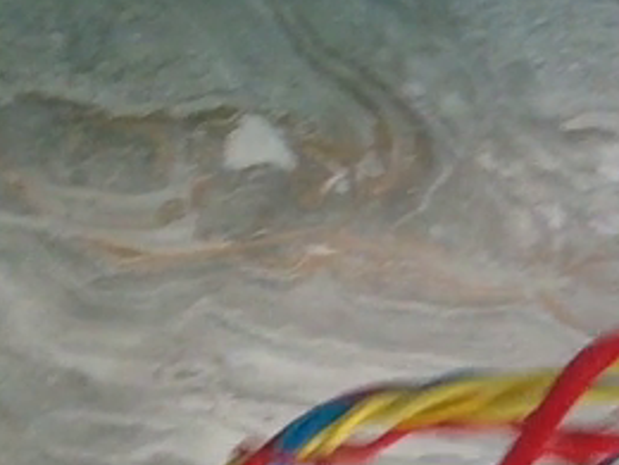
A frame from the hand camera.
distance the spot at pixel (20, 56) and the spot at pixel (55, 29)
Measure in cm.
1.3 cm
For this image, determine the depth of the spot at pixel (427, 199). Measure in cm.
30.4 cm
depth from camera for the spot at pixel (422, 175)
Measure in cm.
30.6 cm
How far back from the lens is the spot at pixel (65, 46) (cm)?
28.3 cm
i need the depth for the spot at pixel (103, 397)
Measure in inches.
10.6 in
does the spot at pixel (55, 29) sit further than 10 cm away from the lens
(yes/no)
yes
